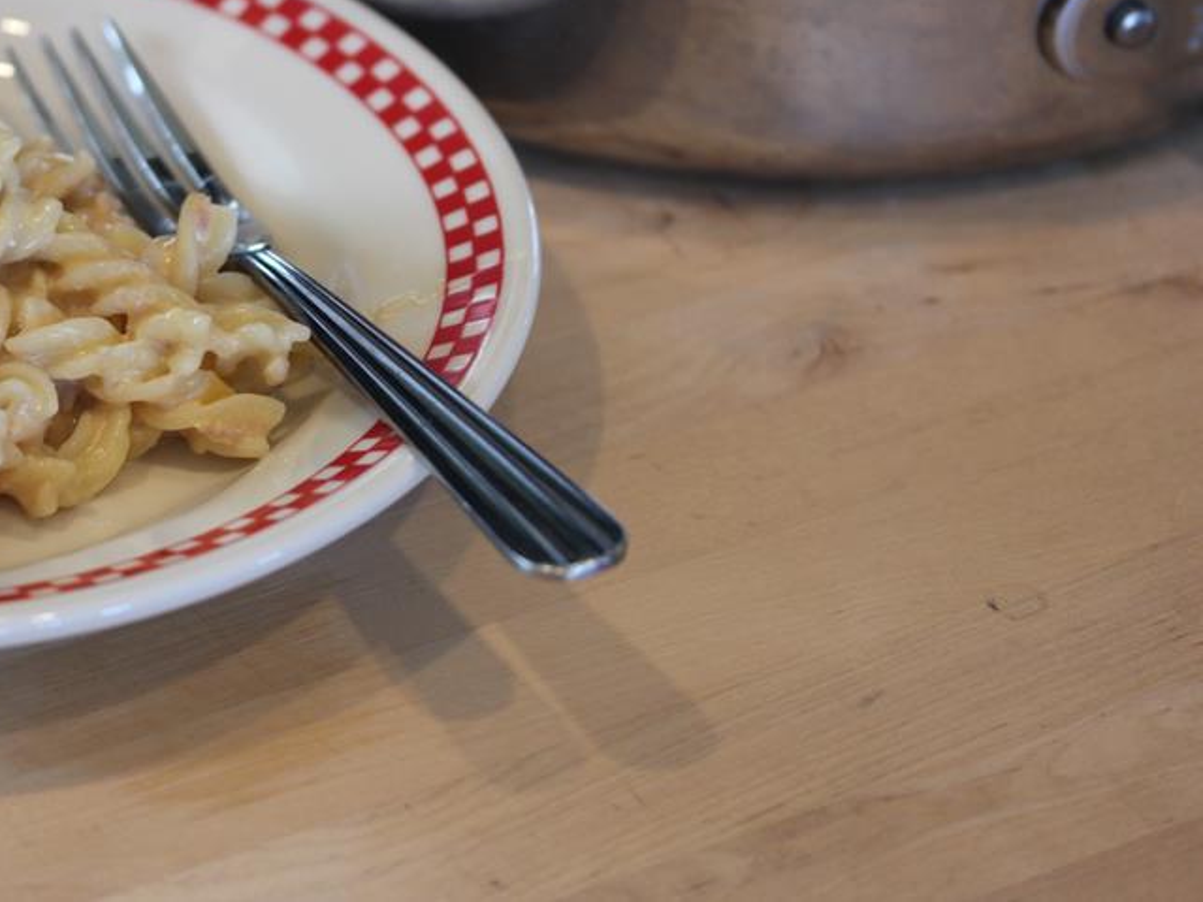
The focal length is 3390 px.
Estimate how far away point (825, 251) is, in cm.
85.2
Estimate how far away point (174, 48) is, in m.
0.832
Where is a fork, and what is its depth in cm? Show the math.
Pixel: (334, 326)
Endpoints: (6, 49), (605, 569)
Apparent size = sqrt((605 - 6)^2 + (569 - 49)^2) = 793 px
True size: about 16.5 cm
Depth = focal length * true size / apparent size = 3390 * 16.5 / 793 = 70.5 cm
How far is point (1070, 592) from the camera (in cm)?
74.5
